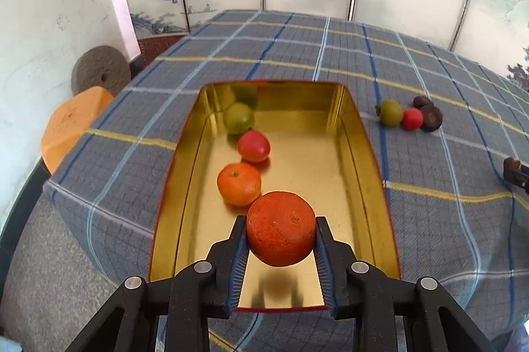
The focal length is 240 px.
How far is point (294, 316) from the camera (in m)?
0.17
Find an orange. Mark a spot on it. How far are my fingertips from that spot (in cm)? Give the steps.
Where the fingertips would meet: pixel (279, 222), depth: about 13.1 cm
Orange: pixel (239, 180), depth: about 20.2 cm
Forward = object depth - fingertip depth = 20.2 - 13.1 = 7.1 cm
Right of the fingertips: about -3.5 cm
Down from the fingertips: about -1.8 cm
Straight-line distance = sqrt(forward^2 + right^2 + down^2) = sqrt(7.1^2 + (-3.5)^2 + (-1.8)^2) = 8.1 cm
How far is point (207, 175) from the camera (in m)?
0.24
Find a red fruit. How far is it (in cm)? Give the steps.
Pixel: (252, 146)
Edge pixels: (242, 136), (265, 159)
Size in the image = sqrt((265 - 242)^2 + (159 - 136)^2) = 33 px
Real size: about 3.4 cm
Distance = focal length * real size / size in the image = 240 * 3.4 / 33 = 24.7 cm
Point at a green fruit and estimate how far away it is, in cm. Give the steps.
Pixel: (239, 119)
Edge pixels: (224, 125), (252, 111)
Size in the image = sqrt((252 - 224)^2 + (125 - 111)^2) = 31 px
Real size: about 3.6 cm
Distance = focal length * real size / size in the image = 240 * 3.6 / 31 = 27.9 cm
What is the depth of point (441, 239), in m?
0.20
